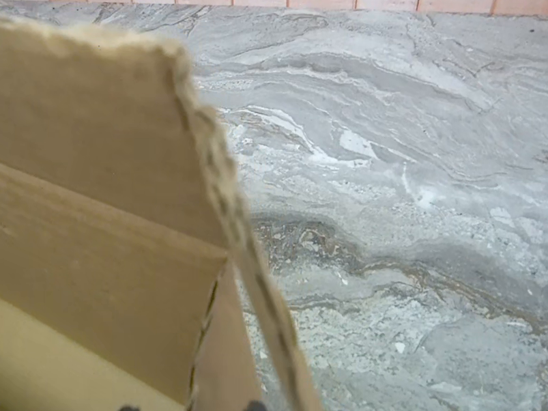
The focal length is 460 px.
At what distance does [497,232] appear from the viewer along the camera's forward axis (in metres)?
0.335

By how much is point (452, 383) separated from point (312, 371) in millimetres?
72

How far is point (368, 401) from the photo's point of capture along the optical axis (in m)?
0.264

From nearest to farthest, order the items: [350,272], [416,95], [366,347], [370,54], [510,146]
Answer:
[366,347], [350,272], [510,146], [416,95], [370,54]

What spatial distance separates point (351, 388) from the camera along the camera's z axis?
26.7 centimetres

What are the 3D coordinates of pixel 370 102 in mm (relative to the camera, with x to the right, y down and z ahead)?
(81, -87, 425)

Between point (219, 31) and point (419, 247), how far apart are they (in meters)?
0.324

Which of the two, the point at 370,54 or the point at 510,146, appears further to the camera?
the point at 370,54

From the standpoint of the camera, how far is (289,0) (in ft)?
1.787

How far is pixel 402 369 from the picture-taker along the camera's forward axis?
275 mm

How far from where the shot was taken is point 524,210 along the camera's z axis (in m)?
0.348

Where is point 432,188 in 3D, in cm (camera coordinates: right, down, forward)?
(11.0, -1.3, 35.9)

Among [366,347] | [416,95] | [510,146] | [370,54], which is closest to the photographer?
[366,347]

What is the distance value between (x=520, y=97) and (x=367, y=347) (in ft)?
0.862

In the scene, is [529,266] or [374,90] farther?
[374,90]

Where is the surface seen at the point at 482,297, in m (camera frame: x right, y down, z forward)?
(0.119, 0.049, 0.305)

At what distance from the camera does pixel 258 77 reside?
45.4 cm

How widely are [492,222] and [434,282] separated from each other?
6.5 centimetres

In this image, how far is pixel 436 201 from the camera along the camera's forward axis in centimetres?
35.2

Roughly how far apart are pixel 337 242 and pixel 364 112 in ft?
0.452

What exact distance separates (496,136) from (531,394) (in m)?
0.194

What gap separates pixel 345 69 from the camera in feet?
1.498

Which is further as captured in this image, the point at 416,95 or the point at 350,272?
the point at 416,95
